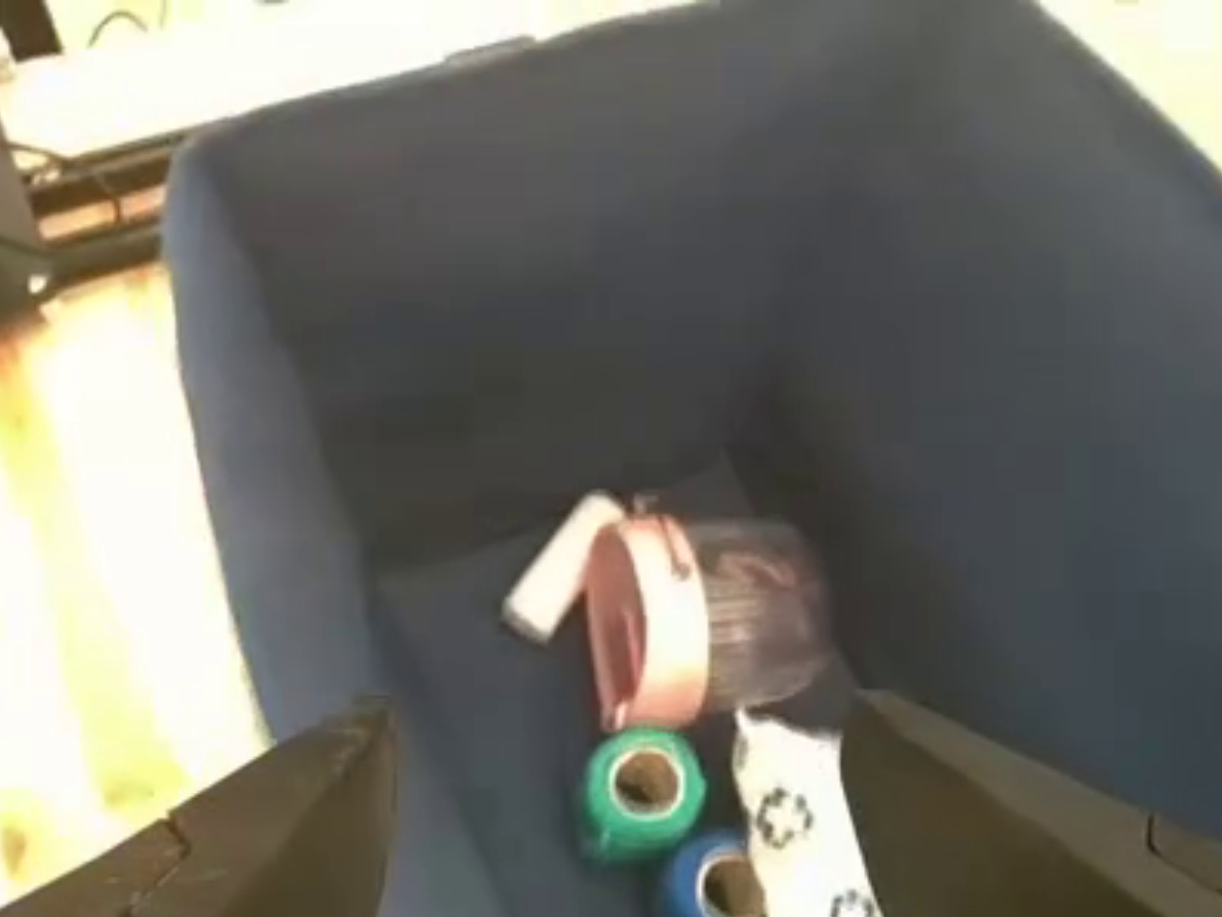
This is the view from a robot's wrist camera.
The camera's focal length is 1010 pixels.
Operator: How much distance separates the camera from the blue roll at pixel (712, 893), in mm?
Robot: About 393 mm
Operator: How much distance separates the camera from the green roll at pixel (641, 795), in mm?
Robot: About 414 mm
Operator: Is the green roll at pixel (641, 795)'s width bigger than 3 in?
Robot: No
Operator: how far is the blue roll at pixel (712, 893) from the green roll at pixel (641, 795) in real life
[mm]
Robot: About 47 mm
